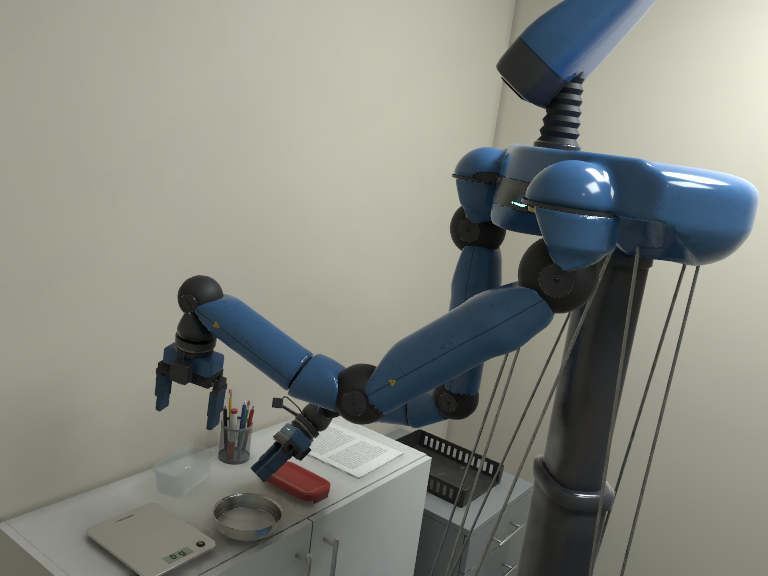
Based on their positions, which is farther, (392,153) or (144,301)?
(392,153)

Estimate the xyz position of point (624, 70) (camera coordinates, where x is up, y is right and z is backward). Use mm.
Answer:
(740, 818, -2403)

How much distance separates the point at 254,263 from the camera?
6.079ft

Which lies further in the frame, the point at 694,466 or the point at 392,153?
the point at 694,466

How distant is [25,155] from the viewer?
1315 mm

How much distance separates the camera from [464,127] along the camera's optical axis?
2530 millimetres

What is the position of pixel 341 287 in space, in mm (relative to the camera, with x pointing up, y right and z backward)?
(2, -131, -2174)

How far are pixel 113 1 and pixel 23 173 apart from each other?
380 millimetres

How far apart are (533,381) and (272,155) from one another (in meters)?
1.435

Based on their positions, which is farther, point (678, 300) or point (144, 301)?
point (678, 300)

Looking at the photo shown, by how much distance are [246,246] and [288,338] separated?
710mm

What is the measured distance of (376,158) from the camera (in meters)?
2.163

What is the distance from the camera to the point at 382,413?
1119 millimetres

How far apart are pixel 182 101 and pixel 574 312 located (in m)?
0.954

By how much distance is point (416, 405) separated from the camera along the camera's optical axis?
59.70 inches

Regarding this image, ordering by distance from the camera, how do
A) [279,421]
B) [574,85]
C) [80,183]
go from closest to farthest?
[574,85], [80,183], [279,421]

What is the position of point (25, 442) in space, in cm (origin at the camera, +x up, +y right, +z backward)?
(-31.7, -73.6, -145.0)

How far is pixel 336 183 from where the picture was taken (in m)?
2.041

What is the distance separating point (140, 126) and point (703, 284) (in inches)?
70.93

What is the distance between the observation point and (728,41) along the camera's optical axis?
86.89 inches

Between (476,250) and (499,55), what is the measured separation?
146.4cm

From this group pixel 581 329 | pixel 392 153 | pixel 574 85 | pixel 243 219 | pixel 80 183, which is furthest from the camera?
pixel 392 153

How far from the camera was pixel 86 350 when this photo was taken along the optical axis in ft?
4.967
